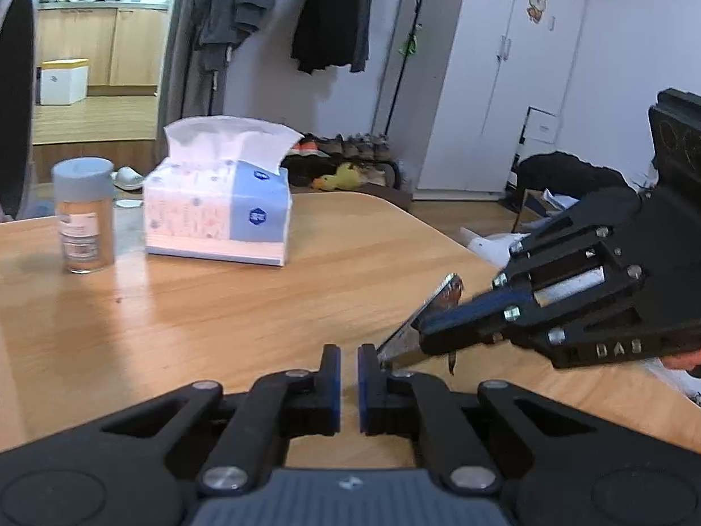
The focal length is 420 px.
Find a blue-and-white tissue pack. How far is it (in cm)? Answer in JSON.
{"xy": [216, 199], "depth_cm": 30.2}
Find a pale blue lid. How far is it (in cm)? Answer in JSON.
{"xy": [80, 179], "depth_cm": 24.2}
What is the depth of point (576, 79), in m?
2.327
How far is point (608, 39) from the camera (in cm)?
208.0
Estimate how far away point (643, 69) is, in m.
1.926
